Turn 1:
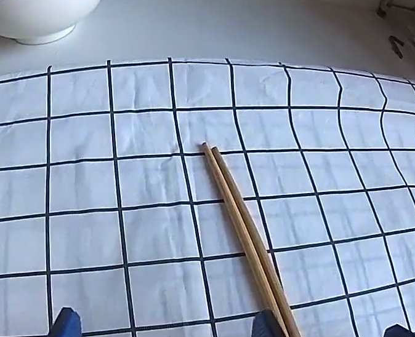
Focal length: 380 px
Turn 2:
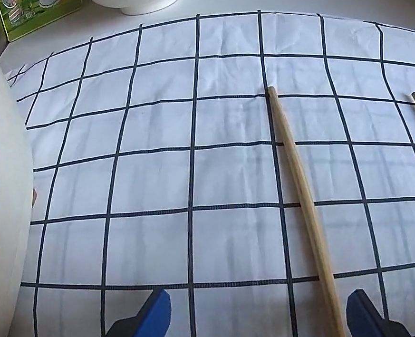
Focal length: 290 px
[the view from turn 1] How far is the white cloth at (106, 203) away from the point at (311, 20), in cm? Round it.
About 34 centimeters, straight-line.

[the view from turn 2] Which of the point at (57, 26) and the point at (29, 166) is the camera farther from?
My answer is the point at (57, 26).

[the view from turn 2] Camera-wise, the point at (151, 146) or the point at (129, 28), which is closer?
I'd say the point at (151, 146).

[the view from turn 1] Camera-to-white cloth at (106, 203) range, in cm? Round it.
Roughly 24 centimeters from the viewpoint.

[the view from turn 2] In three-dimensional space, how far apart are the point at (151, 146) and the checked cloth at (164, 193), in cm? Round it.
It comes to 3 centimeters.

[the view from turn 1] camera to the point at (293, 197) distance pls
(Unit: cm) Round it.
The depth is 27 centimeters.

